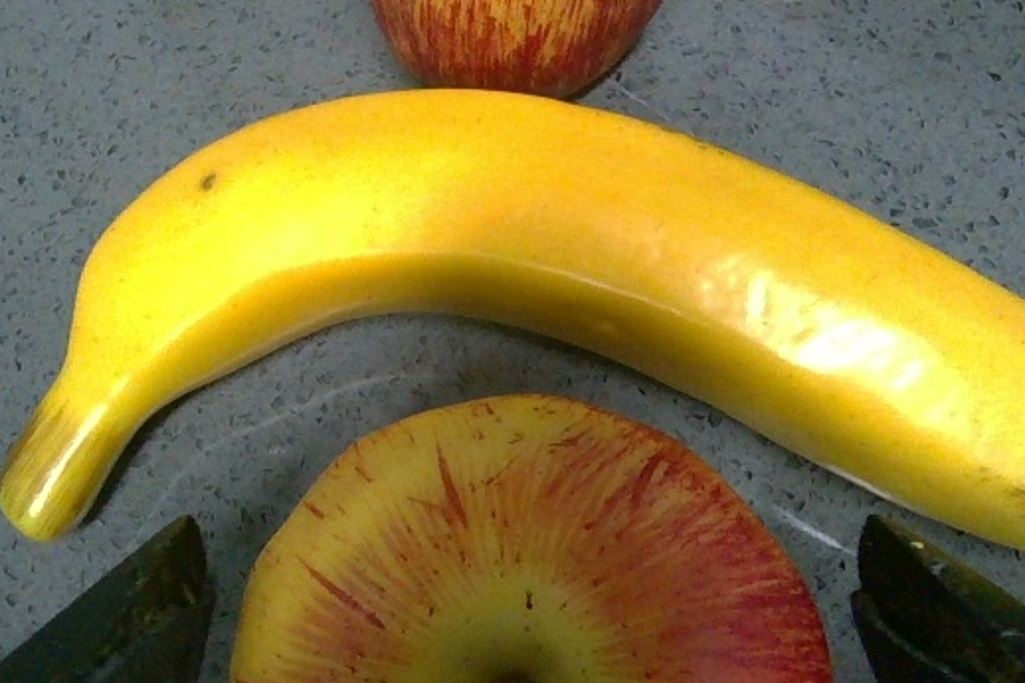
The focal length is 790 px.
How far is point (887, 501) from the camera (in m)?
0.141
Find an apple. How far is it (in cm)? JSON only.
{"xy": [519, 616], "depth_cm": 8.2}
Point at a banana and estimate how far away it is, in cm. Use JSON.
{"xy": [598, 230], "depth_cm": 12.6}
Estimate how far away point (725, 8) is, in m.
0.185
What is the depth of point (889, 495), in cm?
12.8
